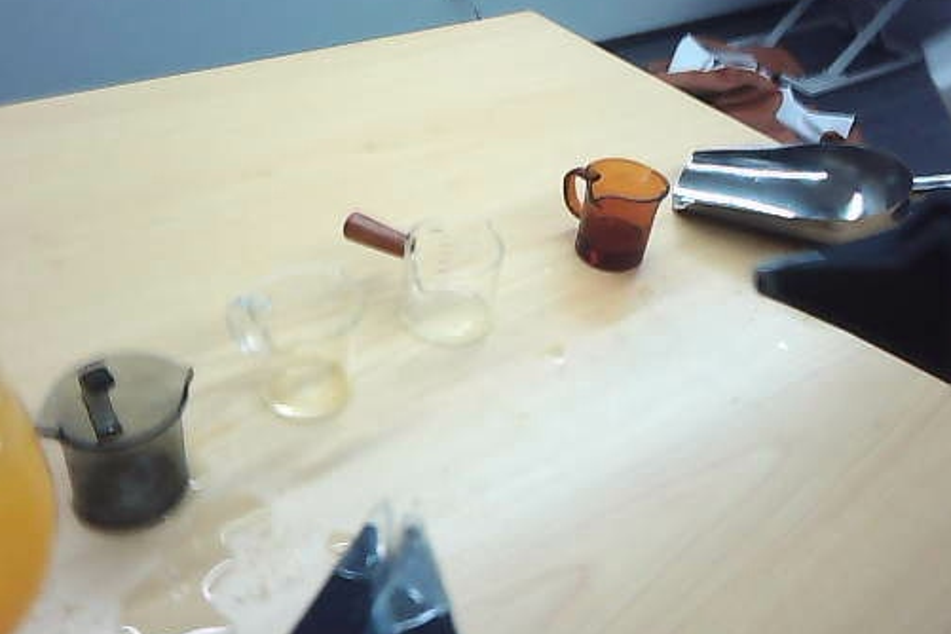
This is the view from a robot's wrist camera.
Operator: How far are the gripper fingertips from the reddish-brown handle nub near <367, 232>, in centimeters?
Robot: 44.8
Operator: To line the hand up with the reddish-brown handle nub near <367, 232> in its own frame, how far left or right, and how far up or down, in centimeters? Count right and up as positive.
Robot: -5.9, -19.0
